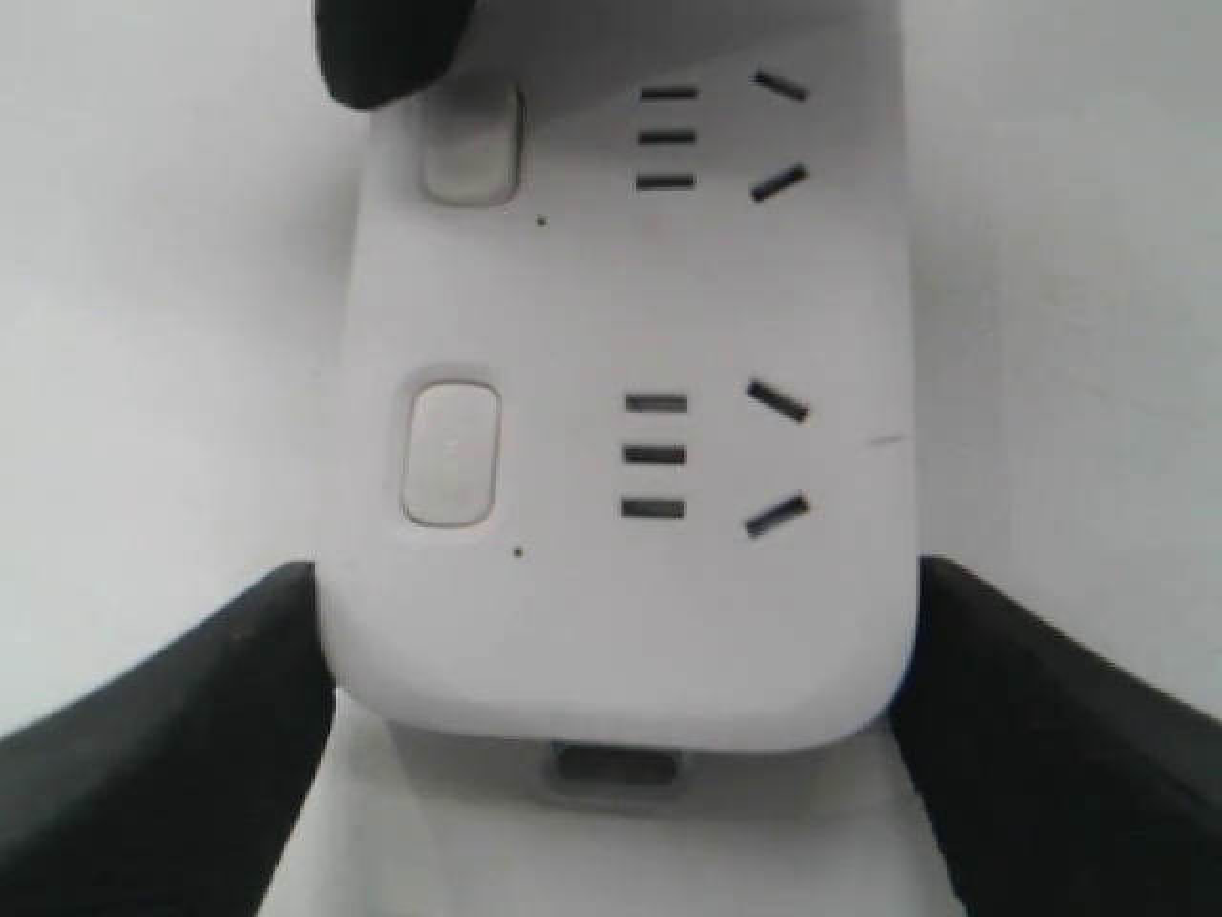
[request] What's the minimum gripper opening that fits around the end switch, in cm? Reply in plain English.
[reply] 1.1 cm
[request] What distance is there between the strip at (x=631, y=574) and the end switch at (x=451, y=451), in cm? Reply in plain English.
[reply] Estimated: 2.7 cm.
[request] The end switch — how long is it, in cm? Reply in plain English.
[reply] Around 1.8 cm, longest side.
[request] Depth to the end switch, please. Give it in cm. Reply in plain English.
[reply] I'd estimate 11.5 cm.
